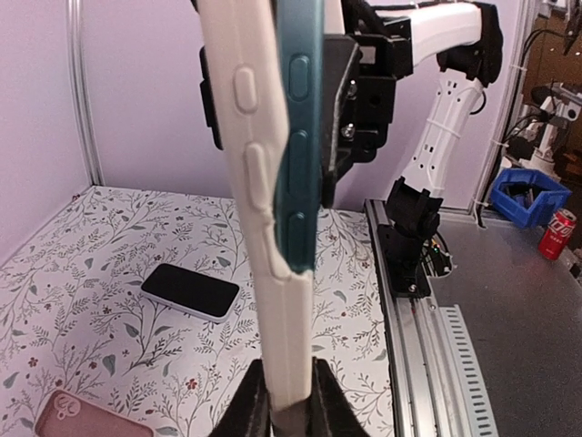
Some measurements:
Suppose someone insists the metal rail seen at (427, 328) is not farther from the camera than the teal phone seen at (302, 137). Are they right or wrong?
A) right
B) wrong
B
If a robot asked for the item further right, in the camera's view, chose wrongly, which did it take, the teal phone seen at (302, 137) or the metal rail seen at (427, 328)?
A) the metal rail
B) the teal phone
B
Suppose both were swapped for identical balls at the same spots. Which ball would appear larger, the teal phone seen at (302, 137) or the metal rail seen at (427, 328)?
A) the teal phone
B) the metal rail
A
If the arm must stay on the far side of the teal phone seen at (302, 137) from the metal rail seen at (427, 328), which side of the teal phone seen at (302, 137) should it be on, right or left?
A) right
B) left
B
